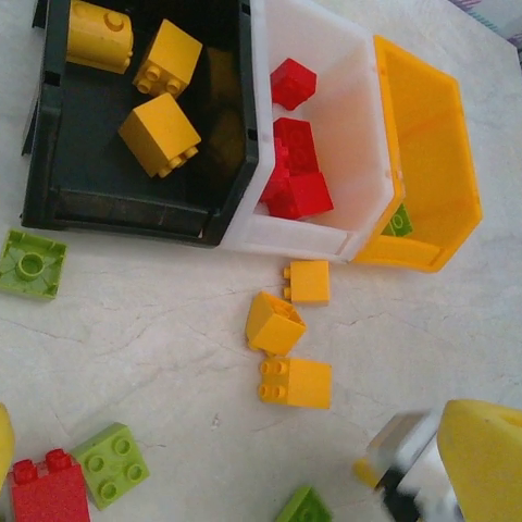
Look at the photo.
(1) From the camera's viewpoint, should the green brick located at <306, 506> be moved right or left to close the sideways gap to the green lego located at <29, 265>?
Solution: left
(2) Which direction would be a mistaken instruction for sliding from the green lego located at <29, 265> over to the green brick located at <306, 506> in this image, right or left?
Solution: left
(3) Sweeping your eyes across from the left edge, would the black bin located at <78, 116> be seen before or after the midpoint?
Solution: before
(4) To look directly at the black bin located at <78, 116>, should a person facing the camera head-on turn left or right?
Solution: right
